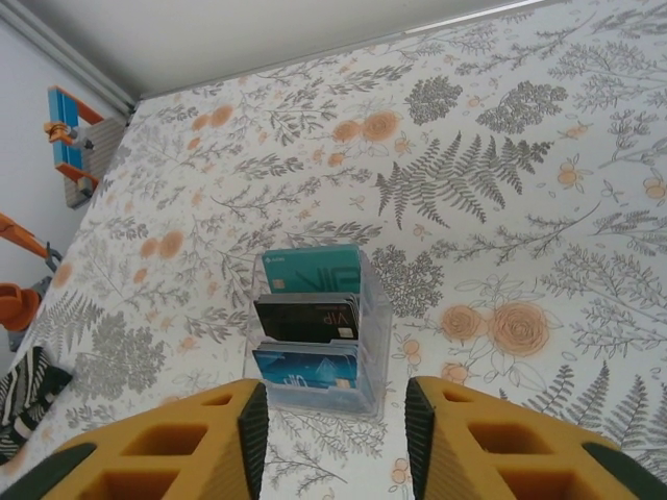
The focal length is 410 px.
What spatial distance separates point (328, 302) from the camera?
0.993 feet

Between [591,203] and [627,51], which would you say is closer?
[591,203]

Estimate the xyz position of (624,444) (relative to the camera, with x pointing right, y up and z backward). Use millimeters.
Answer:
(173, -116, -243)

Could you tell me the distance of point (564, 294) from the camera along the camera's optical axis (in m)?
0.291

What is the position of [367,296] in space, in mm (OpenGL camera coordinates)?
(24, -35, -306)

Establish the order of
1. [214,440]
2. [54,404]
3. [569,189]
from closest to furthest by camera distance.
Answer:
[214,440], [569,189], [54,404]

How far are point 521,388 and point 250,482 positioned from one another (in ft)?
0.822

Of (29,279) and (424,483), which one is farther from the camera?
(29,279)

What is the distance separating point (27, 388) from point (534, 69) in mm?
674

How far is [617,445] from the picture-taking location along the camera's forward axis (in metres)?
0.244

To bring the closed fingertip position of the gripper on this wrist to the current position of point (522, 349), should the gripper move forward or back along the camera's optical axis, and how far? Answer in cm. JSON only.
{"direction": "forward", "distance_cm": 19.5}

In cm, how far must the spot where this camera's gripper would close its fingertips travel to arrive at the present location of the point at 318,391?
22.1

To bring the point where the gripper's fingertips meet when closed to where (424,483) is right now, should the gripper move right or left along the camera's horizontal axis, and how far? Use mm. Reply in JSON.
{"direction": "right", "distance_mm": 17}

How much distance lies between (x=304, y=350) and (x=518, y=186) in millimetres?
219

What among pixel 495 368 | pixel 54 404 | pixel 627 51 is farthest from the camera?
pixel 54 404

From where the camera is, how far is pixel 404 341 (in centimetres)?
32.9

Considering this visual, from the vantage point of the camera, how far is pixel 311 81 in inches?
20.71

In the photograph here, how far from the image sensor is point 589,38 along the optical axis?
369 mm

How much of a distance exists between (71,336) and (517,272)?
1.767 ft

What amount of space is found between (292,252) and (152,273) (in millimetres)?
267

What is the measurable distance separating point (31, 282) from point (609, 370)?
2.551 ft

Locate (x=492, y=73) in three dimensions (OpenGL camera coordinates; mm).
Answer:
(155, 173, -401)

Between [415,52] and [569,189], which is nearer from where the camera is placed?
[569,189]

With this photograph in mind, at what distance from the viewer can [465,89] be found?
0.409 meters

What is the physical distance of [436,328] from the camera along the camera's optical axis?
0.322m

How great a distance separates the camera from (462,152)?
379 mm

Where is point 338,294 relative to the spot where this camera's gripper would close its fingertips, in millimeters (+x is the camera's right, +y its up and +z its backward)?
(2, 1, -210)
